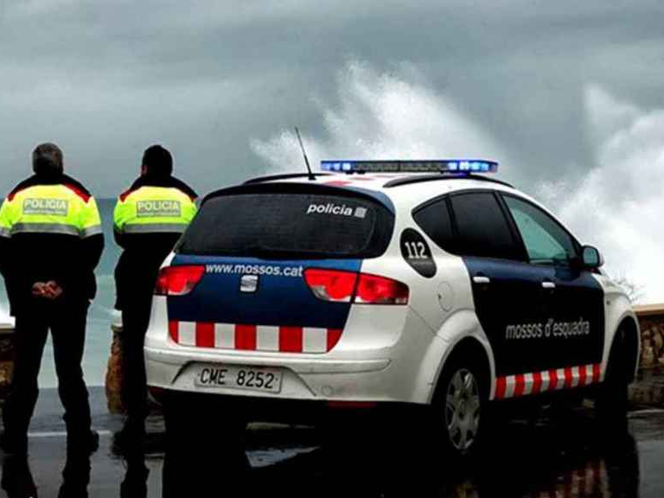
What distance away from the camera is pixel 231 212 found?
9069mm

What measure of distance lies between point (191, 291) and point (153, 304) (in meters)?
0.38

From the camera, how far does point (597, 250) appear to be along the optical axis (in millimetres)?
11019

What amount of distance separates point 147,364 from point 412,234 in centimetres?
162

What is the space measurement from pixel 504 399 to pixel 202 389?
1.91 meters

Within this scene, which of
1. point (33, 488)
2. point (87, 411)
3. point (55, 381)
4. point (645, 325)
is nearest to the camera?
point (33, 488)

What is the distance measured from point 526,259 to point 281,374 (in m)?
2.25

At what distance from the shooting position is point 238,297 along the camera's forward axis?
8.70 meters

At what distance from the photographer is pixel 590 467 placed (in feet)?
30.0

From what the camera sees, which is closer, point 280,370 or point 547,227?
point 280,370

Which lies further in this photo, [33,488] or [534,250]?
[534,250]

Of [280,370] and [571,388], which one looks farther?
[571,388]

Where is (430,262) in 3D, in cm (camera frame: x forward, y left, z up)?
(899, -53, -7)

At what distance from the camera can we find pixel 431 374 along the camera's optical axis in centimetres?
870

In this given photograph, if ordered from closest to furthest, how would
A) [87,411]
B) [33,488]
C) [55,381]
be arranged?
[33,488] < [87,411] < [55,381]

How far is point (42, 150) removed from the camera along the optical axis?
9871 millimetres

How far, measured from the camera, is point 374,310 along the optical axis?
851 cm

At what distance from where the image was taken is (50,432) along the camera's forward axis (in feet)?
35.9

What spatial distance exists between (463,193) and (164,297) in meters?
1.94

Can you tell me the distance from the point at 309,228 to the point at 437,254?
78 centimetres

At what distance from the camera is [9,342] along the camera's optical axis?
12714 millimetres

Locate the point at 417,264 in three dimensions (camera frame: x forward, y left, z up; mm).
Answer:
(8853, -455, -85)

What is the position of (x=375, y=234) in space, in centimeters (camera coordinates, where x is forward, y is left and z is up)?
(875, -23, 8)
